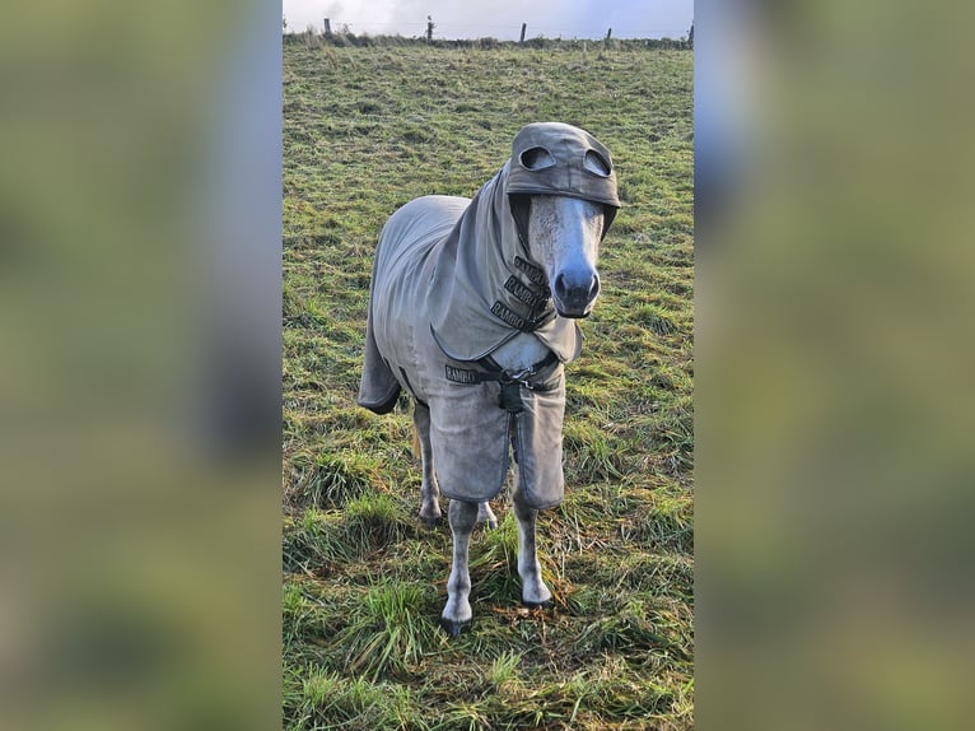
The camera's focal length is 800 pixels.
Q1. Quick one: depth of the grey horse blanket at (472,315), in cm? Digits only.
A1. 215.1

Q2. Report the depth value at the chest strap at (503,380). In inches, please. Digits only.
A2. 87.2

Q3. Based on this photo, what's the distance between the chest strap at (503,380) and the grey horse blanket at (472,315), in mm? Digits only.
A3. 205

